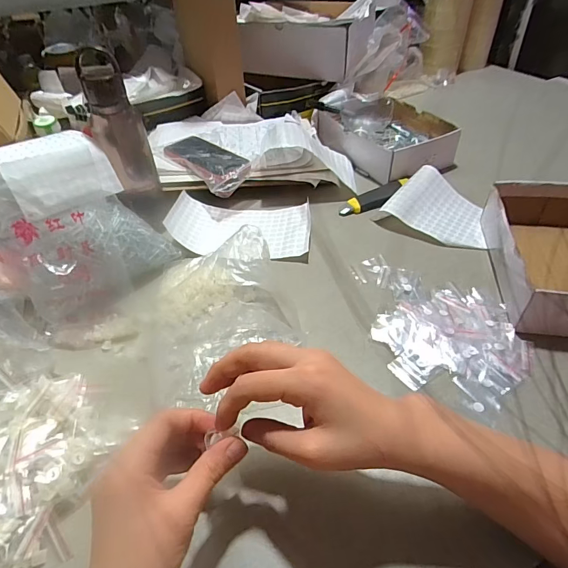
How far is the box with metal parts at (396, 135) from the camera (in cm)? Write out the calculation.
Edges: (318, 110), (451, 166)
Physical size ≈ 28.0 cm
Apparent size = sqrt((451 - 318)^2 + (166 - 110)^2) = 144 px
Focal length ≈ 390 px
Depth = focal length * physical size / apparent size = 390 * 28.0 / 144 = 75.8 cm
